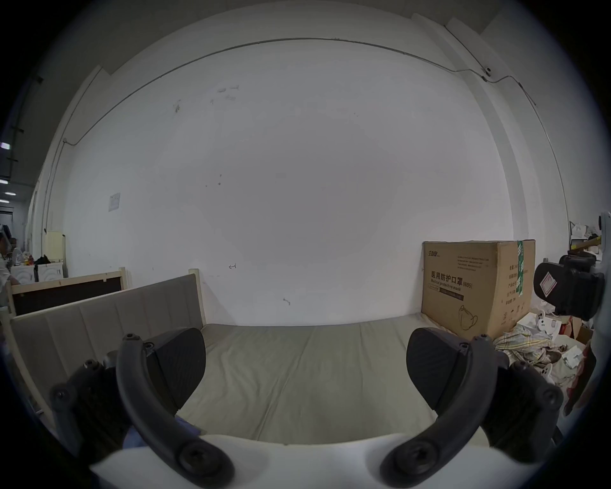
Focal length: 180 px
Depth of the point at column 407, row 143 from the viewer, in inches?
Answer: About 41.0 inches.
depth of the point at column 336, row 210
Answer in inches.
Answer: About 42.0 inches.
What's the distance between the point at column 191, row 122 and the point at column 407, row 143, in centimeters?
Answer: About 169.4 centimeters.
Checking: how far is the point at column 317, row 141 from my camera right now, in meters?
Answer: About 1.060 meters.
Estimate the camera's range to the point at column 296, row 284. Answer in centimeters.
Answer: About 107.4 centimeters.
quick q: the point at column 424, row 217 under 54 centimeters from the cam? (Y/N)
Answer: N.
